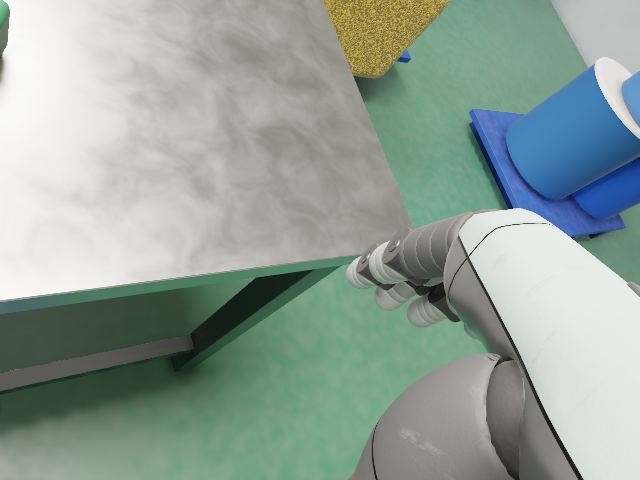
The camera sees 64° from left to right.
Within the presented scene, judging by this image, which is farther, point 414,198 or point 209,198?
point 414,198

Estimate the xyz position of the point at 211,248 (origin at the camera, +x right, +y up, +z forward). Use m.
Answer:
(-0.114, -0.009, 0.537)

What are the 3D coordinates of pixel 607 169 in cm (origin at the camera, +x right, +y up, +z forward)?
(125.4, 30.7, 222.5)

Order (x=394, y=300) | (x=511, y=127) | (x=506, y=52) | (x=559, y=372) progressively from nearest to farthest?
(x=559, y=372)
(x=394, y=300)
(x=511, y=127)
(x=506, y=52)

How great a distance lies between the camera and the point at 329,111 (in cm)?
73.2

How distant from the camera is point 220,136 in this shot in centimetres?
60.8

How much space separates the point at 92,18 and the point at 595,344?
645 millimetres

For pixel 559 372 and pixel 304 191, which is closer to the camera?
pixel 559 372

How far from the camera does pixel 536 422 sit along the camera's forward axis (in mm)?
80

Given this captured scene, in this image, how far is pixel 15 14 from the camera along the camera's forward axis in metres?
0.533

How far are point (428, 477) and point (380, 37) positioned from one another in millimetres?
1860

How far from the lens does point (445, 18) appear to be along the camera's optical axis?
9.717ft

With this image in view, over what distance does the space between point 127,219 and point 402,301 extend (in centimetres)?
36.3

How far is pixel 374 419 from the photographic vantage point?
156.4cm

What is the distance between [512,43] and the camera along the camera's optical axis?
10.875 ft

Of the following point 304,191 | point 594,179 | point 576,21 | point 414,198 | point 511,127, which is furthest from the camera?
point 576,21

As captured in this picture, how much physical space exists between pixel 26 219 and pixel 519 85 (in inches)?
124.80

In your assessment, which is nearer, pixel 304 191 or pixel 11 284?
pixel 11 284

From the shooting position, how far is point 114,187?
509 millimetres

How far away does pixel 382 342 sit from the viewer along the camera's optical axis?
1.707m

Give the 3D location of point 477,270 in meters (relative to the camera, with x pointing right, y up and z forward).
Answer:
(0.036, -0.007, 0.118)

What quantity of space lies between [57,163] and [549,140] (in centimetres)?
218.4

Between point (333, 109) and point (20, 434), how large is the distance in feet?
3.143
